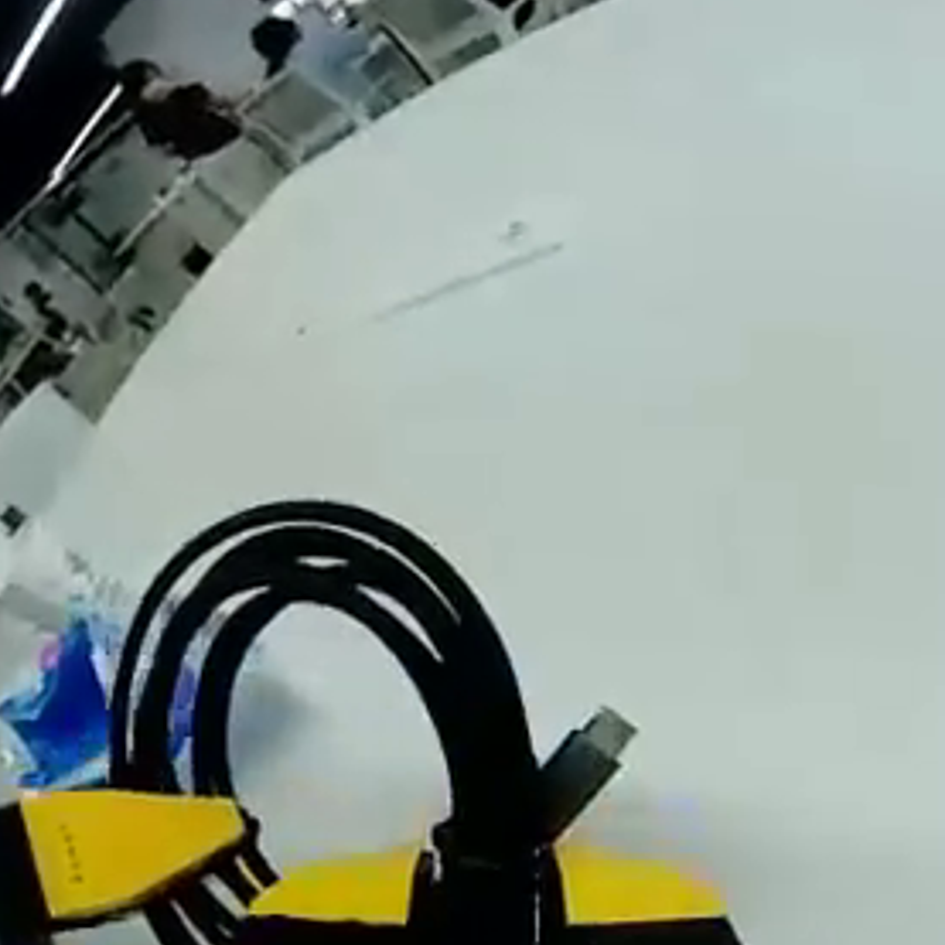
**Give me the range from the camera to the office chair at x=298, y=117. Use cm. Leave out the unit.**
267.7

